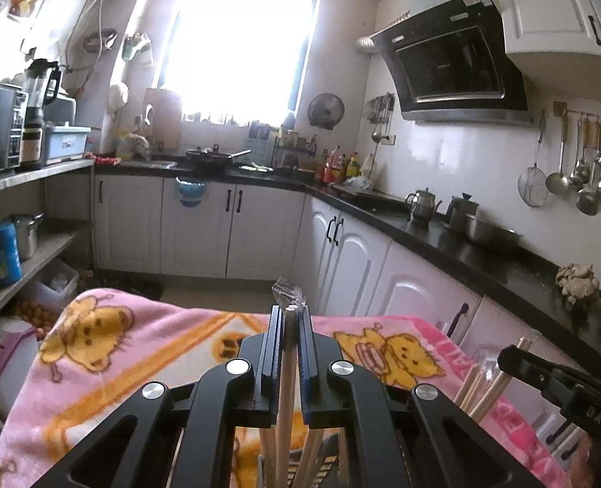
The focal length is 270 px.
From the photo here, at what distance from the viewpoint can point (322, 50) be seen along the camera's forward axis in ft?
5.941

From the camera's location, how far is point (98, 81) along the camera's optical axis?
3.678 ft

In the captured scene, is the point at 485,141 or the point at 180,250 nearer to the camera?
the point at 485,141

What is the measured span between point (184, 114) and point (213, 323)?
181.8 centimetres

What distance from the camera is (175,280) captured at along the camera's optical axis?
1522mm

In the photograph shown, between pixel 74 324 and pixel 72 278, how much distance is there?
2.840 ft

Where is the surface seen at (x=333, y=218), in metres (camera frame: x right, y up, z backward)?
(0.156, 0.120, -1.257)

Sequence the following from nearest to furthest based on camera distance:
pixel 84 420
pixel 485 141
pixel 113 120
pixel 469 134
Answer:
pixel 84 420, pixel 485 141, pixel 469 134, pixel 113 120

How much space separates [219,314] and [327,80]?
6.743 ft

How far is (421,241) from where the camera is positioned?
706 millimetres

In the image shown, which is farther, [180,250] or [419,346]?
[180,250]

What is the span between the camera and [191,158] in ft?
4.609

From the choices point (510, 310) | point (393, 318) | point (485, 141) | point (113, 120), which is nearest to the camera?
point (510, 310)

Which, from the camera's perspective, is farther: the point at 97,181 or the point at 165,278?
the point at 165,278

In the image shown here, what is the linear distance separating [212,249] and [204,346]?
1.194 meters

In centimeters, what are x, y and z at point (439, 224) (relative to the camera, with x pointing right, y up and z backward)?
(62.0, 9.0, -109.3)

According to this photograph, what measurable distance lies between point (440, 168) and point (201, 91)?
1.736m

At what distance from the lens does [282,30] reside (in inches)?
68.55

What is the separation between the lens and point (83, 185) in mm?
1115

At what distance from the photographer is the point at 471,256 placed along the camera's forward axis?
63.8cm

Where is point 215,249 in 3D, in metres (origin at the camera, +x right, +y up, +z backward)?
(-0.495, -0.028, -1.534)

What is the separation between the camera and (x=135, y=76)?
1412mm

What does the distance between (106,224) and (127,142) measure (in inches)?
23.87
